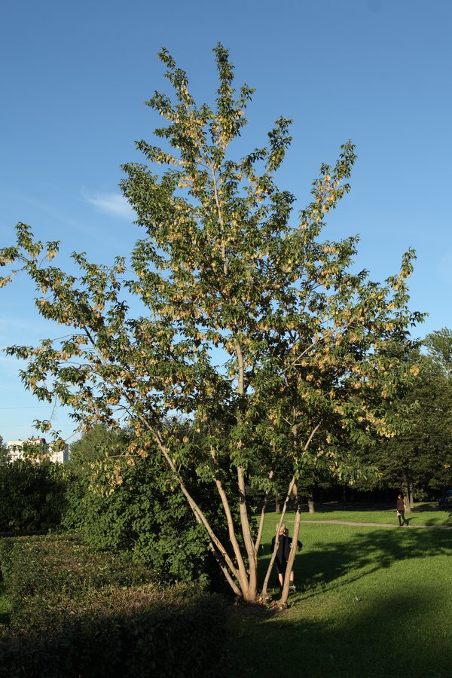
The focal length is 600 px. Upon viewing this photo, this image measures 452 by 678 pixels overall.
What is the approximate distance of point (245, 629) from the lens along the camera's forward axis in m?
9.87

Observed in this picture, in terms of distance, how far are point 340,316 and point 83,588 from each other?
6.57 m

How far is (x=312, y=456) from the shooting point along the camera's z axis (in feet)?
35.7

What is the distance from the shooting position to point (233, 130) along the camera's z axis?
13.2 metres

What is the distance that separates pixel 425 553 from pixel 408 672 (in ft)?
44.5

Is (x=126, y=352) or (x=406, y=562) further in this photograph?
(x=406, y=562)

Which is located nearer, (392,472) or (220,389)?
(220,389)

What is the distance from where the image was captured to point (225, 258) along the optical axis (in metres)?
12.4

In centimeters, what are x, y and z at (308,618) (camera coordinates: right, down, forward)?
(145, 491, 1057)

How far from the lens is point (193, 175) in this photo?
1294 centimetres

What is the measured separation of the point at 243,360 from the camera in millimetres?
12539

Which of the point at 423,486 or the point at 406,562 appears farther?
the point at 423,486

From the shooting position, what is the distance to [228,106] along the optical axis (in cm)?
1298

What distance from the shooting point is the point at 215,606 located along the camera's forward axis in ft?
20.4

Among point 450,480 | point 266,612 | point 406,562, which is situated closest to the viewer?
point 266,612

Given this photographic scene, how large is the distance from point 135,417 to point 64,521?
251 inches

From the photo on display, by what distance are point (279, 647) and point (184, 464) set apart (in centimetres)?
363

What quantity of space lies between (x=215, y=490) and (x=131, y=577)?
5091mm

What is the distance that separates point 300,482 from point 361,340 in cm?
327

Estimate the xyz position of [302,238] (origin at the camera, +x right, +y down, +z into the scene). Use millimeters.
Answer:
(1555, -2046, 12250)

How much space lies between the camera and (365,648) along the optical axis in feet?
27.7

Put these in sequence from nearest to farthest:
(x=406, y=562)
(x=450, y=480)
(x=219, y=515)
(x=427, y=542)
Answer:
(x=219, y=515) → (x=406, y=562) → (x=427, y=542) → (x=450, y=480)

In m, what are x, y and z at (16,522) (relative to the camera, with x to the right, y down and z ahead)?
(-7.00, 6.14, 20.17)
